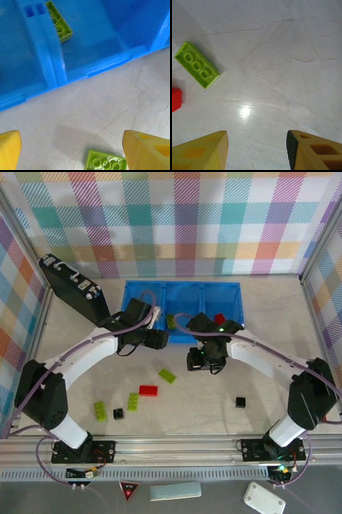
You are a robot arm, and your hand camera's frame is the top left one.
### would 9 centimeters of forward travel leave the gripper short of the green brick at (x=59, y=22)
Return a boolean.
true

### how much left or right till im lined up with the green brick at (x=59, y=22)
left 1.8 centimeters

